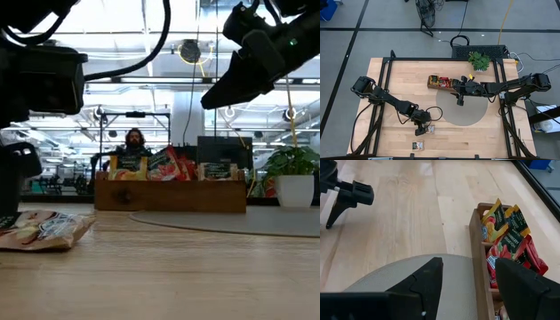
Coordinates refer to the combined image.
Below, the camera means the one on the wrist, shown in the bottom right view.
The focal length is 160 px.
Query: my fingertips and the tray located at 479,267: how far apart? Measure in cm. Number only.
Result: 14.2
